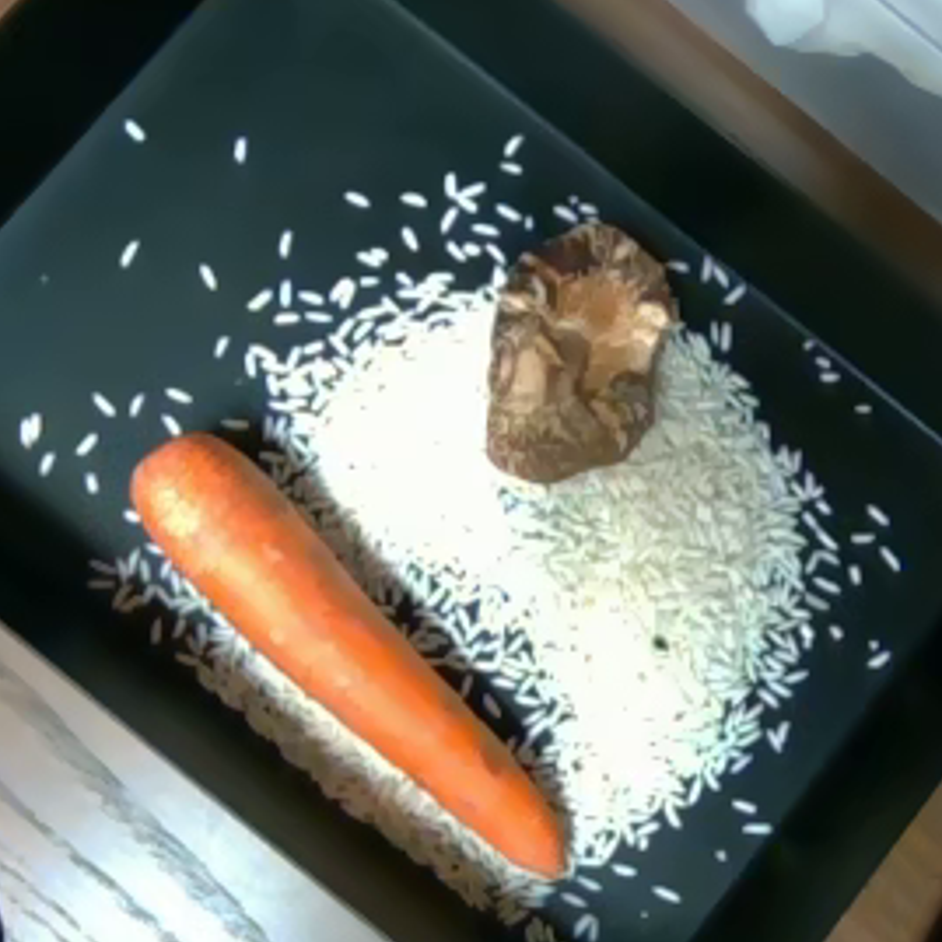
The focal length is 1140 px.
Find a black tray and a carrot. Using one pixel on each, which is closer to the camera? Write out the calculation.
Black tray: pixel (383, 57), depth ≈ 29.7 cm
Carrot: pixel (229, 530), depth ≈ 25.3 cm
Compare the depths: 25.3 < 29.7
Closer: carrot
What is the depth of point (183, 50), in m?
0.293
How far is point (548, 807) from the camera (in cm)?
27.1
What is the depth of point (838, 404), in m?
0.294
